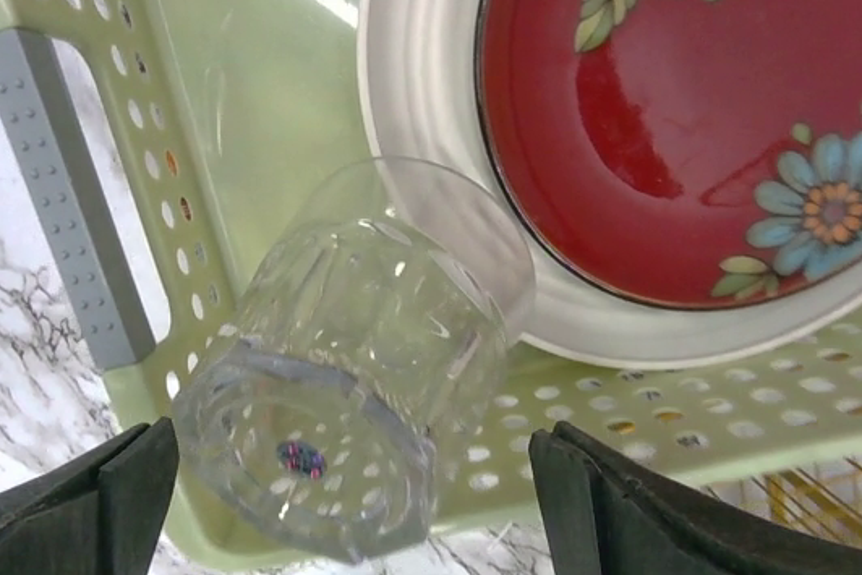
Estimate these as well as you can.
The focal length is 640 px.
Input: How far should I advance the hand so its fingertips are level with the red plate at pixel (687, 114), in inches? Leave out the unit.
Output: 4.2
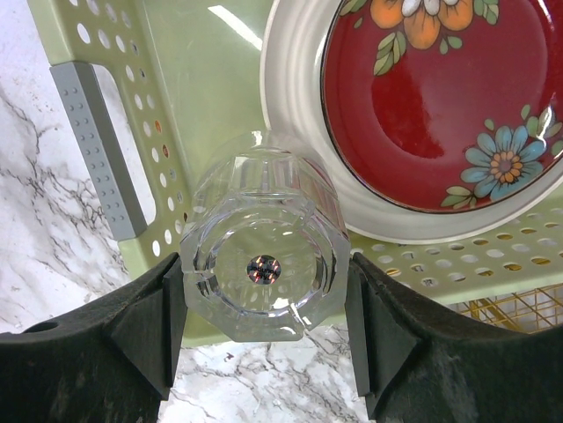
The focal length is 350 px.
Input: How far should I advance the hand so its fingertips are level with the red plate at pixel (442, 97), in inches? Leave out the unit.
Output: 4.1
